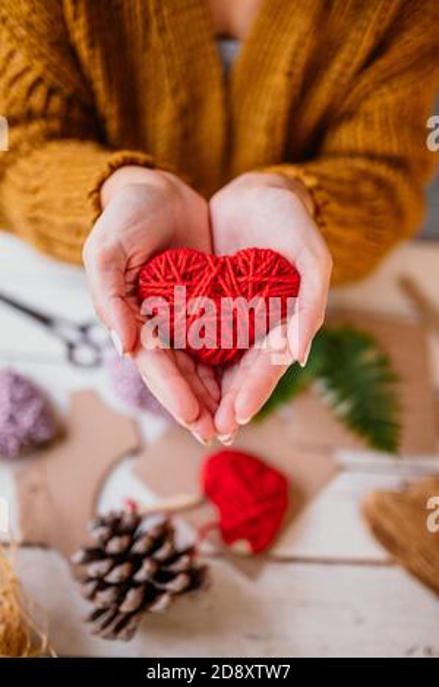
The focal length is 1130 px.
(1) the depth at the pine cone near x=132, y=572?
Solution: About 722 mm from the camera.
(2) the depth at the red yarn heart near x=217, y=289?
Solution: About 628 mm from the camera.
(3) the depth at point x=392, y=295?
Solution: About 898 mm from the camera.
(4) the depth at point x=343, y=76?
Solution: About 703 mm from the camera.
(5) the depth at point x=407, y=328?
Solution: About 879 mm from the camera.
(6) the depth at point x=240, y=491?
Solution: About 774 mm from the camera.
